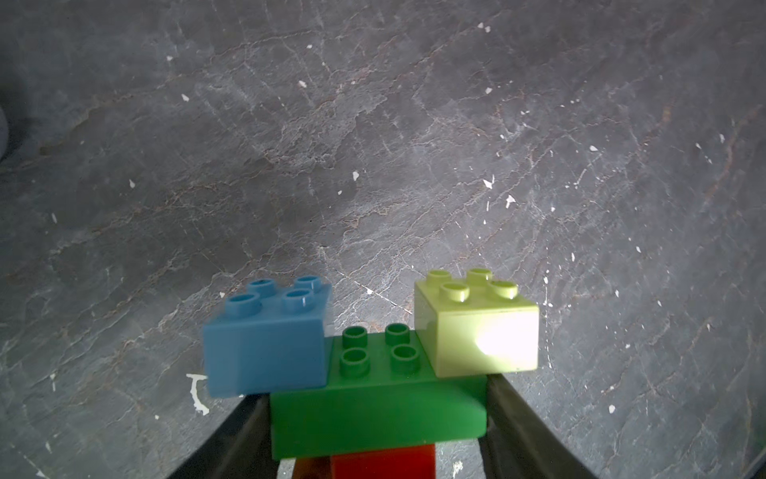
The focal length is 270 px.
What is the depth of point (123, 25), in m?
0.158
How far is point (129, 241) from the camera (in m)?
0.153
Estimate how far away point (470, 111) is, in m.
0.223
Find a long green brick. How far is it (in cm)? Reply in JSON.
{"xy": [384, 404], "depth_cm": 7.3}
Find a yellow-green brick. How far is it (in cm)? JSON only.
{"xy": [477, 323], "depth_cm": 7.4}
